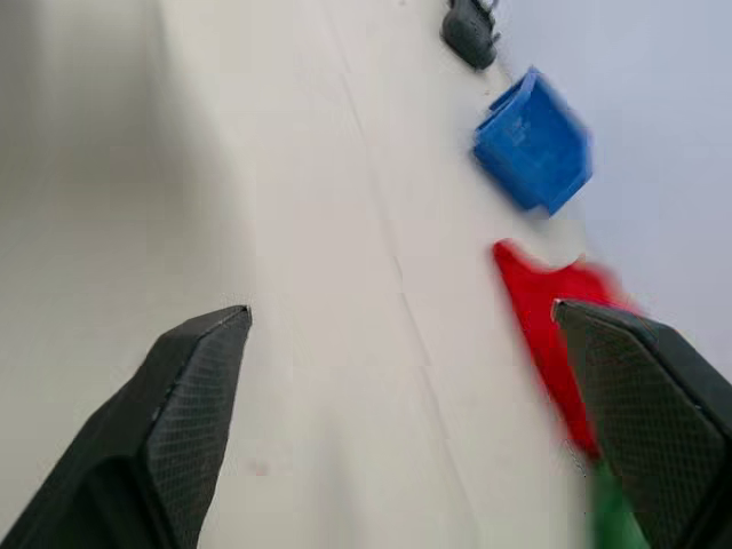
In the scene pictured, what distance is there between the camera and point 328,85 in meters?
0.36

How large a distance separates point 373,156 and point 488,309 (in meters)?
0.16

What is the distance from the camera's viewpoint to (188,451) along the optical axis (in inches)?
2.62

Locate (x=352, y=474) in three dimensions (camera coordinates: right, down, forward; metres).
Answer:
(-0.003, 0.089, 0.200)

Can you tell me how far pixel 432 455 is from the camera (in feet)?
0.80

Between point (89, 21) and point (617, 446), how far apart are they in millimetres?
264

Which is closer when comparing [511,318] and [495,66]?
[511,318]

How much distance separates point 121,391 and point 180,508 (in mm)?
19

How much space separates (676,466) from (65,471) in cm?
8.1

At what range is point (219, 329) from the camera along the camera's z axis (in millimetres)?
81

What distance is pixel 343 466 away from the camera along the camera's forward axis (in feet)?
0.65

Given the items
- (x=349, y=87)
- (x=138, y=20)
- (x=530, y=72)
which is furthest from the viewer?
(x=530, y=72)

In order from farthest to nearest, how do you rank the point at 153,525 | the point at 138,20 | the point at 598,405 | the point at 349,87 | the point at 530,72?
1. the point at 530,72
2. the point at 349,87
3. the point at 138,20
4. the point at 598,405
5. the point at 153,525

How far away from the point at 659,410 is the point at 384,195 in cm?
28.6

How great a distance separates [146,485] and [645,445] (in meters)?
0.07

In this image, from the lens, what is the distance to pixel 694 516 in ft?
0.20

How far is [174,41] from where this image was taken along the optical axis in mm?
248

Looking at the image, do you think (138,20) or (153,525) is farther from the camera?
(138,20)

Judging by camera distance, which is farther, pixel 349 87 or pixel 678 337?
pixel 349 87

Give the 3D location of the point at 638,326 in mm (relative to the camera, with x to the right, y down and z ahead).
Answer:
(46, 9, 74)

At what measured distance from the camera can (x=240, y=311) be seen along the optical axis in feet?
0.33

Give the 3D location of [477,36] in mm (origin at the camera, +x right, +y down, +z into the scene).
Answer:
(155, -315, 592)

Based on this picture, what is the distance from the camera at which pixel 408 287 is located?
303 mm
